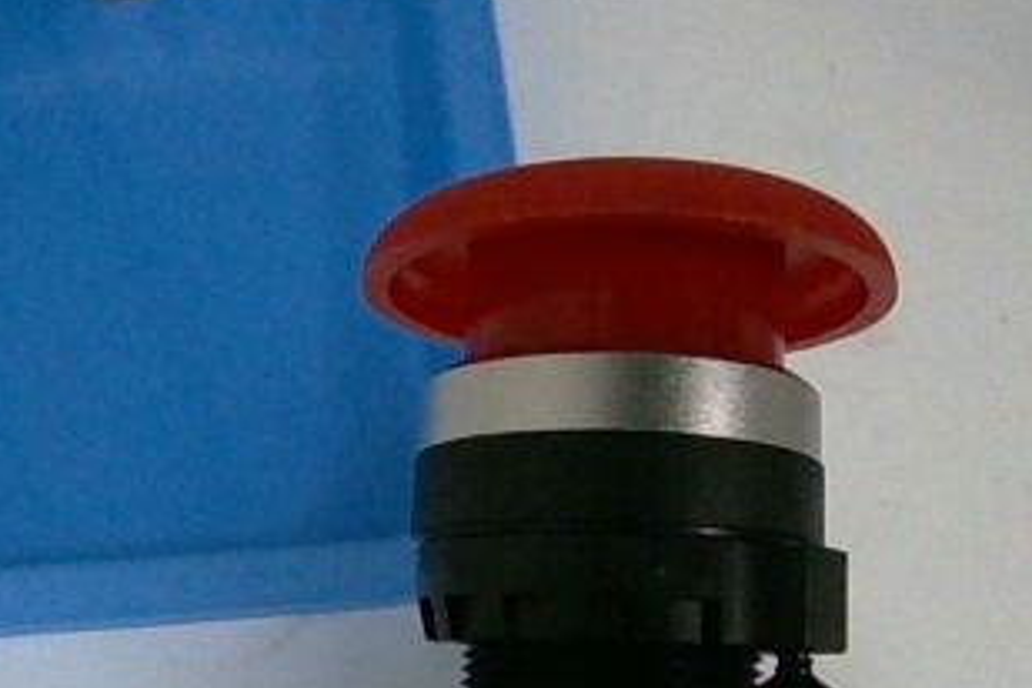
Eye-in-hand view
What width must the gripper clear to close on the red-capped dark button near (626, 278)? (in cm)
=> 1.2
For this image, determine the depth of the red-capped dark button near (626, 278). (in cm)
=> 8.3
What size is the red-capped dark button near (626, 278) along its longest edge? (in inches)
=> 1.3
